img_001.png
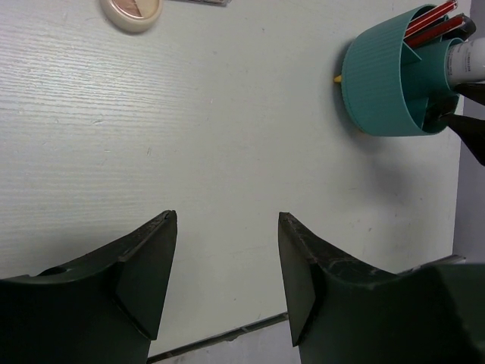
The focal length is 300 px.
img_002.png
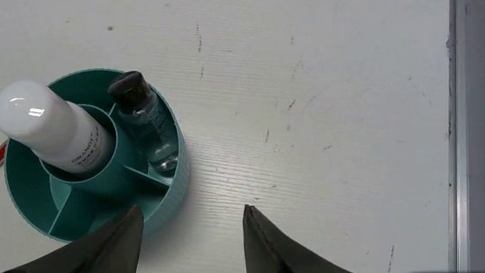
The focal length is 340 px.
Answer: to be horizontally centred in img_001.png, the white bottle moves left.
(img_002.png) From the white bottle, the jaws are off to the right as seen in the photo.
